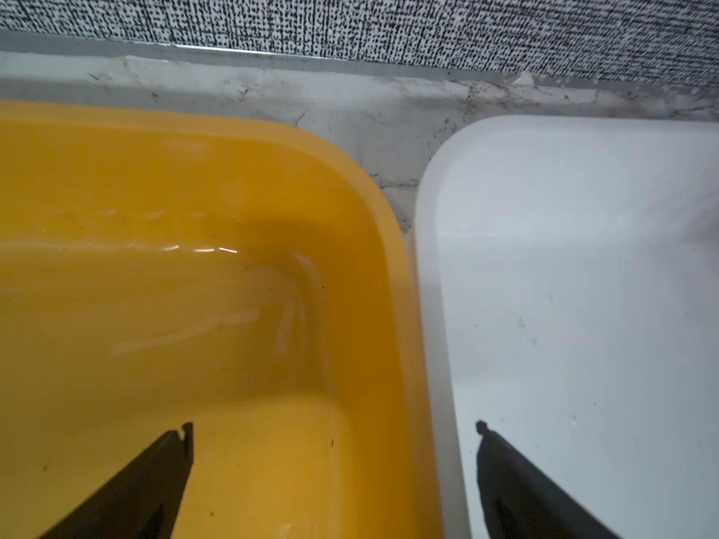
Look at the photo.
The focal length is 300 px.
**What's the left-right and up-down distance between where the gripper is pointing and the yellow bin near (143, 272) (inches)?**
3.6 inches to the left, 0.8 inches up

**Given the gripper's current pointing direction, how far ahead of the fingertips is the yellow bin near (143, 272) (inches)?**
~2.9 inches

